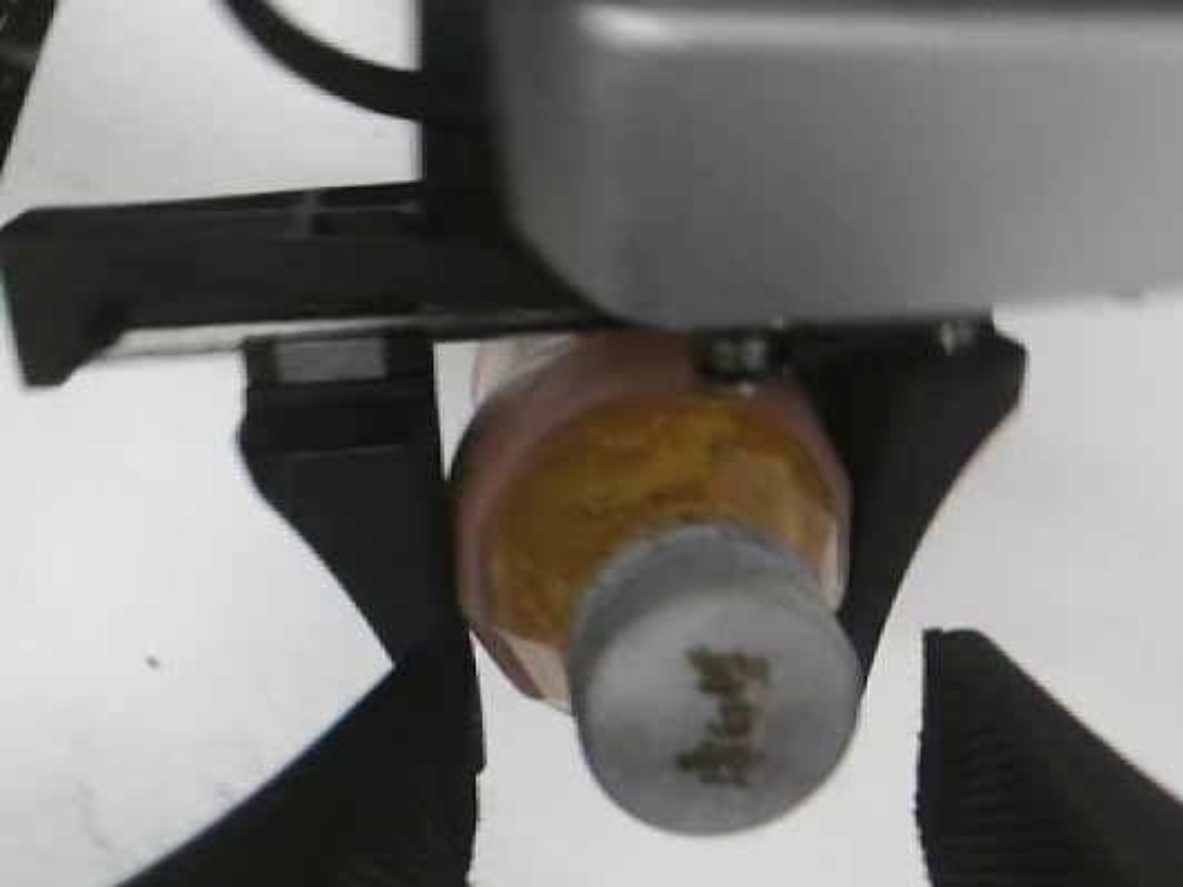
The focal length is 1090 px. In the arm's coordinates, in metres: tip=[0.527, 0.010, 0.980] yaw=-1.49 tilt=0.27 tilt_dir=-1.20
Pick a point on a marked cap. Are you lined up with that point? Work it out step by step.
Marked cap: pixel (714, 705)
Where the gripper would land: (706, 721)
Error right in the image: about -0.001 m
Error up in the image: about 0.006 m
Image right, in the arm's axes = (cos(yaw), sin(yaw)) = (cos(-1.49), sin(-1.49)) = (0.081, -0.997)
Image up, in the arm's axes = (-sin(yaw), cos(yaw)) = (0.997, 0.081)
Move = error right * image right + error up * image up = -0.001 * (0.081, -0.997) + 0.006 * (0.997, 0.081) = (0.006, 0.001) m
Target = tip + move = (0.527, 0.010) + (0.006, 0.001) = (0.533, 0.011) m
Length of the move = sqrt(0.006^2 + 0.001^2) = 0.006 m
Lined up (within 0.02 m)? 0.006 < 0.02, so yes
